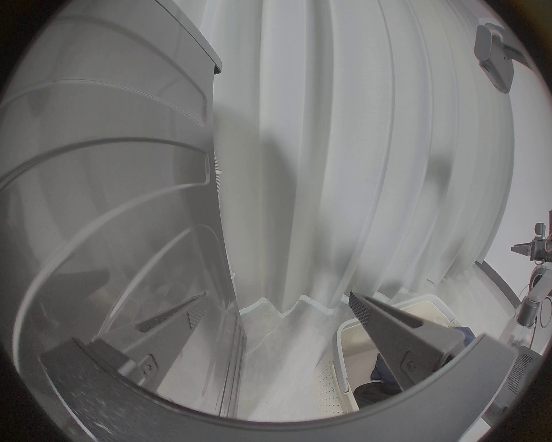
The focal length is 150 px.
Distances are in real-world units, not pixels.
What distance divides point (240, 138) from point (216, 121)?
76mm

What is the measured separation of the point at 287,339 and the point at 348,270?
14.79 inches

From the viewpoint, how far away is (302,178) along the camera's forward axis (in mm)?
363

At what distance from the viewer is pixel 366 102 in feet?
0.991

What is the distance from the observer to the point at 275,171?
39.7 cm

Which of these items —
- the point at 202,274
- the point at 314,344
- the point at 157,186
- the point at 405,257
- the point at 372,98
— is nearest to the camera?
the point at 157,186

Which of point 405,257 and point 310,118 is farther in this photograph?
point 405,257

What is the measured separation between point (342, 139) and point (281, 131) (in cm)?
18.7

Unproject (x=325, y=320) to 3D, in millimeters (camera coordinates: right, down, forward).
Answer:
(229, 458, 591)

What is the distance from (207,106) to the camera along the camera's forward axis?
172mm

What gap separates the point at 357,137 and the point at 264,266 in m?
0.551

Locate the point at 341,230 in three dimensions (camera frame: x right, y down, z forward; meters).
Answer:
(0.225, 0.034, 0.483)

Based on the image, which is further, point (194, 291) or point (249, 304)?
point (249, 304)

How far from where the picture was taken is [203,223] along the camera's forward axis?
200 millimetres

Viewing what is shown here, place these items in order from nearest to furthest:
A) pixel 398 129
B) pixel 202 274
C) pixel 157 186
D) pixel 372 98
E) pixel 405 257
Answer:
1. pixel 157 186
2. pixel 202 274
3. pixel 372 98
4. pixel 398 129
5. pixel 405 257

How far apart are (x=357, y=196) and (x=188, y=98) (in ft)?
1.498

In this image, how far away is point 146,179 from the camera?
3.68 inches

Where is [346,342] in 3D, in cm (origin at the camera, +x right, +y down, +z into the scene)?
(19.5, 33.7, 31.9)

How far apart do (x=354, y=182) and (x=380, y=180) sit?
7.8cm

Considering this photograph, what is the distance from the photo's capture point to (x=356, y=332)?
0.295 meters

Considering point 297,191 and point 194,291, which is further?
point 297,191

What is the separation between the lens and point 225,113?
299 millimetres

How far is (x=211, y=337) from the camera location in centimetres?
19.5
